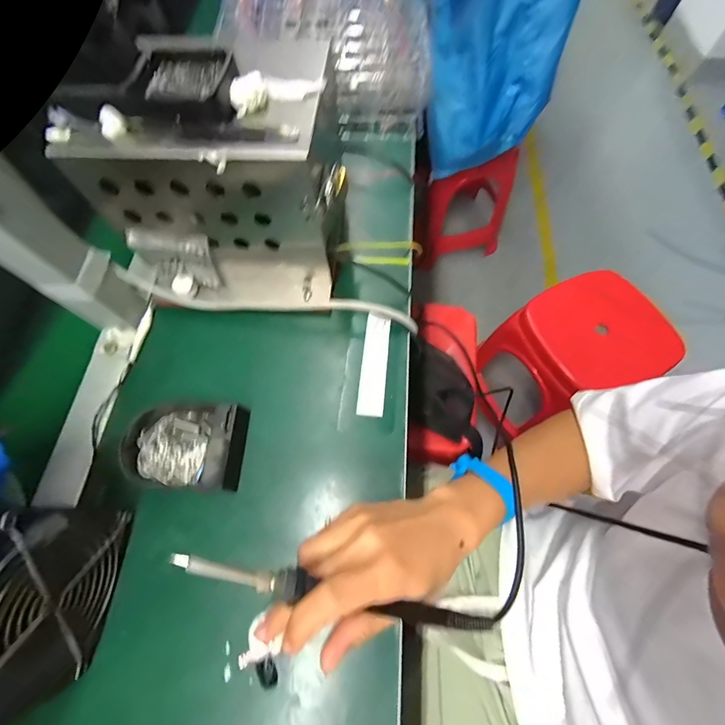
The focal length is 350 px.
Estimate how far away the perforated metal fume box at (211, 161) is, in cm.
32.3
